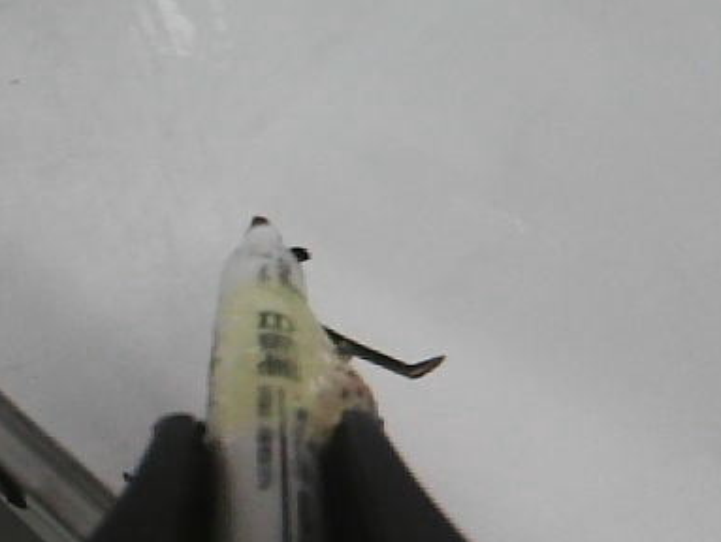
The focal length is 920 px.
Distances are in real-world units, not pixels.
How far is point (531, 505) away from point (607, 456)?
2.4 cm

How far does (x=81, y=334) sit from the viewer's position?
294mm

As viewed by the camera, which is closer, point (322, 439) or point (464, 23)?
point (322, 439)

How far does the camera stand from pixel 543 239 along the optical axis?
0.247 meters

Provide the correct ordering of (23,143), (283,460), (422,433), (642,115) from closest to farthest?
(283,460) → (642,115) → (422,433) → (23,143)

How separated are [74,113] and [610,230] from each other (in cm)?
16.6

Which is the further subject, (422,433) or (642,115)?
(422,433)

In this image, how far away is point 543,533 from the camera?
25.5 centimetres

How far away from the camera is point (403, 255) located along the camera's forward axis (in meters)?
0.259

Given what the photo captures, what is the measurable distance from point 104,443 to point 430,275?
0.122 meters

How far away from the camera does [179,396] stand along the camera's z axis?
0.286 metres

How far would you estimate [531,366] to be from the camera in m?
0.251

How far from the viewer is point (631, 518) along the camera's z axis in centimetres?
24.8

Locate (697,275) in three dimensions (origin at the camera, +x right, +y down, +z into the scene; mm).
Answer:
(83, 1, 238)

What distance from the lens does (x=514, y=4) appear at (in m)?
0.245

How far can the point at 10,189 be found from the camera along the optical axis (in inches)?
11.69

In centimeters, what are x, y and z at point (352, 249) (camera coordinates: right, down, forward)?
(-0.2, -0.6, 26.3)

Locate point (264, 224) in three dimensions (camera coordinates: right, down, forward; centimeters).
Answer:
(-2.7, -1.3, 26.2)

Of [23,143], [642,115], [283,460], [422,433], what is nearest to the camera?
[283,460]

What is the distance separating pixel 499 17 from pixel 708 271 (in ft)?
0.272

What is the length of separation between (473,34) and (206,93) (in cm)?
8.1

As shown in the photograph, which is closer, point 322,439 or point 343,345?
point 322,439
